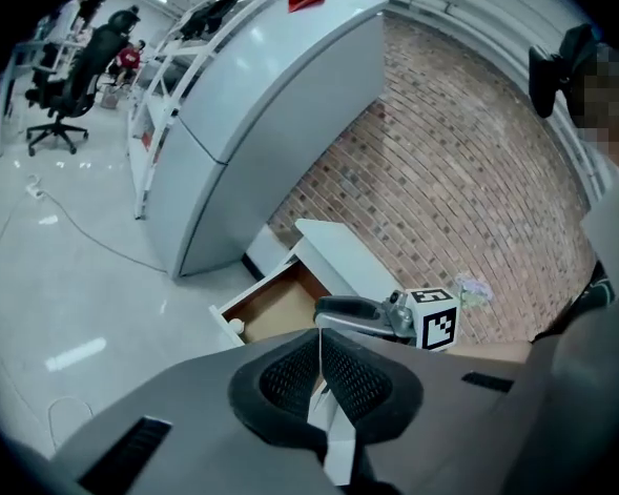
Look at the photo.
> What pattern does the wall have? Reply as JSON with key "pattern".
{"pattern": "brick"}
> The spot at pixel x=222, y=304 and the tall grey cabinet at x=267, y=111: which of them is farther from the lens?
That would be the spot at pixel x=222, y=304.
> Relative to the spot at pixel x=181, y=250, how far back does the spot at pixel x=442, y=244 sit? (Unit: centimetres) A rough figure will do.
About 10 cm.
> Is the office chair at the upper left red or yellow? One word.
Black
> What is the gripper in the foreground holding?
Nothing clearly visible
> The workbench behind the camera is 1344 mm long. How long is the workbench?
1344 mm
